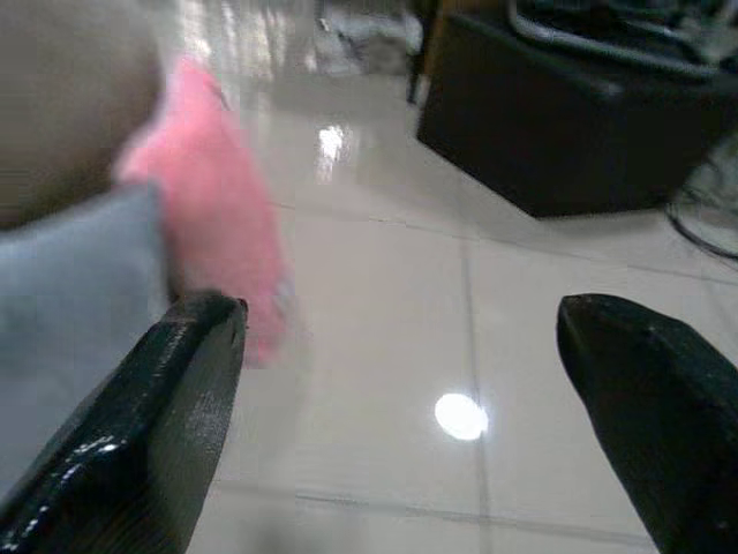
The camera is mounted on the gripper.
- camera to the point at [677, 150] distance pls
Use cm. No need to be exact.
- 93 cm.
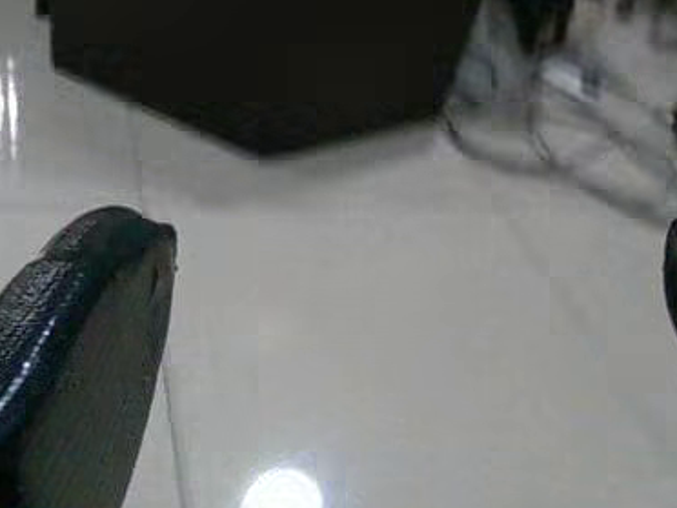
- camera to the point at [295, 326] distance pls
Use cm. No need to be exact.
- 85 cm.
